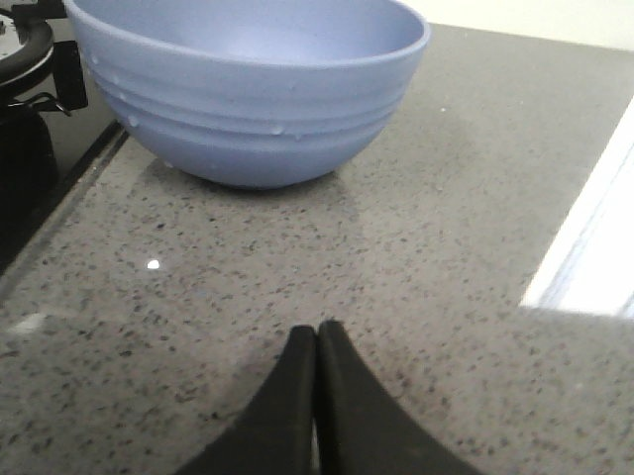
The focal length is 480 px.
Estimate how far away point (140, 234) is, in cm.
19.1
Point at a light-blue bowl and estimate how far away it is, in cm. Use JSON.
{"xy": [250, 93], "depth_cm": 15.8}
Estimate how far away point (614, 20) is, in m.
0.536
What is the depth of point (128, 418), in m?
0.131
